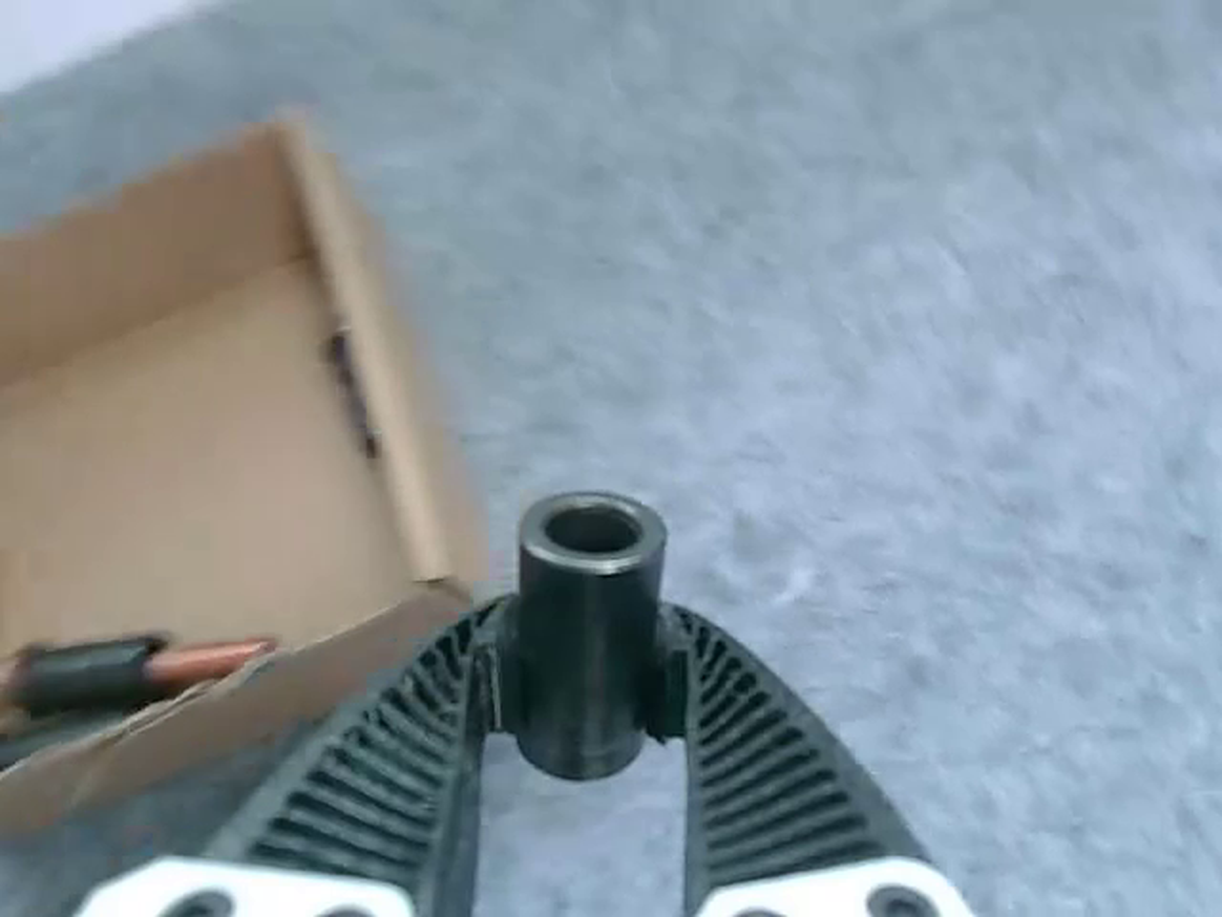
Give me the depth of the black sleeve. Report lengths in centimeters. Leave out the unit.
Answer:
10.4
What's the grasp width for the black sleeve (centimeters)? Leave out the unit.
Answer:
2.0
The black sleeve — how long is it (centimeters)? Leave out the unit.
Answer:
3.8
